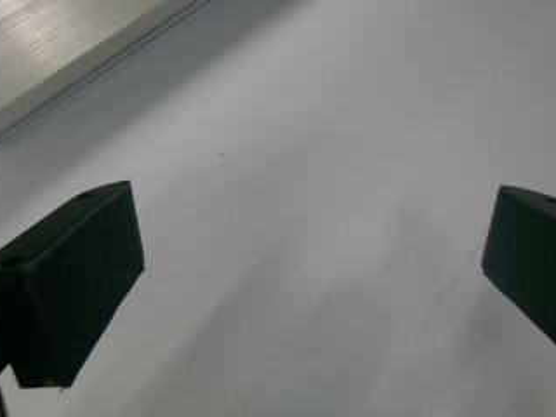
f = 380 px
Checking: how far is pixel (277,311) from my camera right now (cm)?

That's 12.8 cm.

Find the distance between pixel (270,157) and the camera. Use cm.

16.1 cm.

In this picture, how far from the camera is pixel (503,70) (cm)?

I'd say 17.4 cm.

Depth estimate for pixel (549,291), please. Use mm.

Pixel (549,291) sits about 75 mm away.

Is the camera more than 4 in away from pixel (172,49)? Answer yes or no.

yes

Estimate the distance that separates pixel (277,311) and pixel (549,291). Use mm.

approx 79 mm

